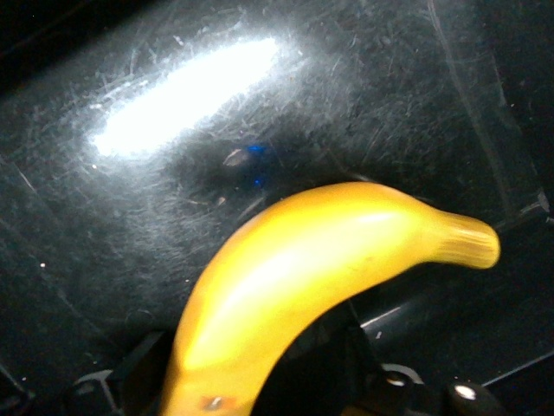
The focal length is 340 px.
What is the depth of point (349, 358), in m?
0.143
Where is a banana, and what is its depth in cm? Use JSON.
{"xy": [294, 287], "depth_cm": 10.5}
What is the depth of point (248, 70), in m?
0.122
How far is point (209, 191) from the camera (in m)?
0.132
